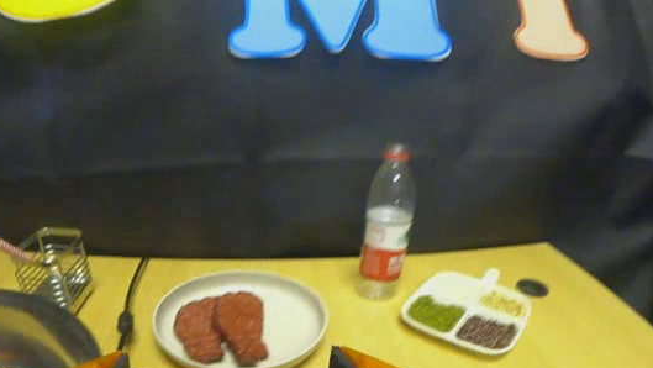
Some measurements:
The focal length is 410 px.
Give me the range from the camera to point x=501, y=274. Approximately 59.8 centimeters.
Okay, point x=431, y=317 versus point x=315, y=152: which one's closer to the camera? Point x=431, y=317.
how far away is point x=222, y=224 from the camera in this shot Approximately 60.8 centimeters.
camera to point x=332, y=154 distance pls Approximately 61.1 centimeters.
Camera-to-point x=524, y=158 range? Approximately 66.1 centimeters.
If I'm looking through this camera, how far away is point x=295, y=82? Approximately 57.0 centimeters.
